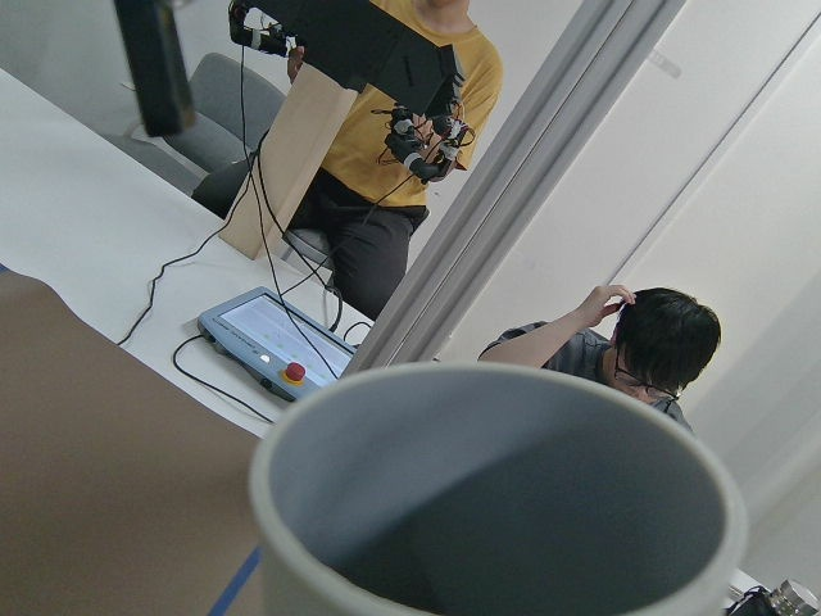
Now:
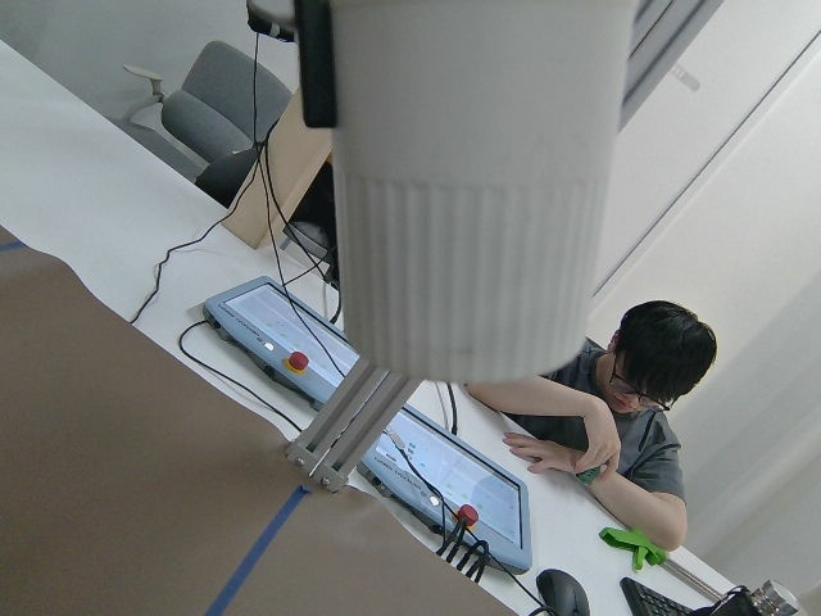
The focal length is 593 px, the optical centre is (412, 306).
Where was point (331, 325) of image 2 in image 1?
[330, 333]
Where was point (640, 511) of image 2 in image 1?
hidden
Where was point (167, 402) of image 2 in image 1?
[151, 423]
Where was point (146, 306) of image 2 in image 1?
[139, 323]
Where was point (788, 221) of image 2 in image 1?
[800, 203]
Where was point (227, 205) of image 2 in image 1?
[223, 216]
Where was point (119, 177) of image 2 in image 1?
[113, 194]
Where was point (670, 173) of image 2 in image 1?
[676, 161]
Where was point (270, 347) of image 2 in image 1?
[265, 359]
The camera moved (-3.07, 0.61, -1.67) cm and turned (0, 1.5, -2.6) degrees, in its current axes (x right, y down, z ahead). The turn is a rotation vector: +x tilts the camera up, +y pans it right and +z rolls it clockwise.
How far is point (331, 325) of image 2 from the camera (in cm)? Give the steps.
In image 1: (330, 333)
Lens distortion: small
Without the rotation = (330, 333) rotated by (0, -1.5, 2.6) degrees = (313, 329)
Shift in x = 313 - 331 = -18 px
Pixels from centre = 313 - 412 = -99 px
Depth = (focal length * move right - pixels from centre * move ahead) / shift = (593 * (-3.07) - (-99) * (-1.67)) / (-18) = (-1820.51 - 165.33) / (-18) = -1985.84 / (-18) = 110.3 cm
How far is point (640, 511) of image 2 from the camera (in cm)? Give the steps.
In image 1: hidden, so can't triangulate
Estimated depth ~ 119.6 cm
